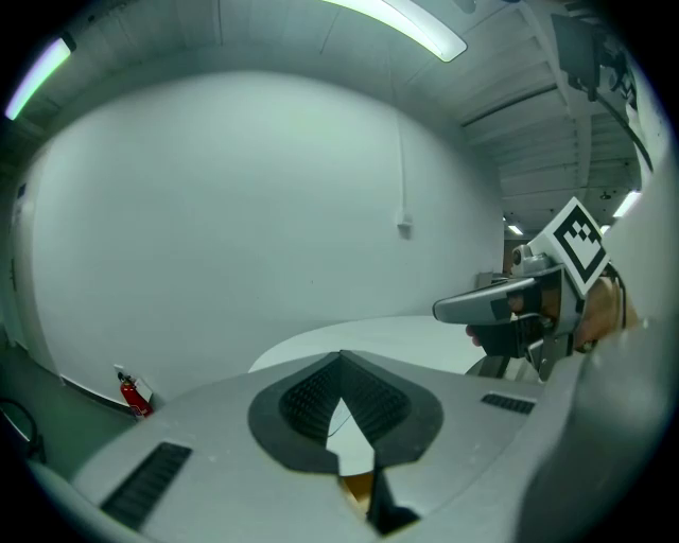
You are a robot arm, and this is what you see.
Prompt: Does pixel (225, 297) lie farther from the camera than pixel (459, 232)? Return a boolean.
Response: false

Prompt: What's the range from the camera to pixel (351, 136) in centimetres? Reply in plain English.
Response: Pixel (351, 136) sits about 73.9cm away.

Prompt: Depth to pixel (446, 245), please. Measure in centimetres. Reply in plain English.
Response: About 107.8cm.

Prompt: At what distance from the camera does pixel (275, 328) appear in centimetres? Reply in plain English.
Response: Roughly 70.5cm.

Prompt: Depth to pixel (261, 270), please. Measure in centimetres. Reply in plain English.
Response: Looks like 66.5cm.

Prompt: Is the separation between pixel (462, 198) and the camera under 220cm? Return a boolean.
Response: true

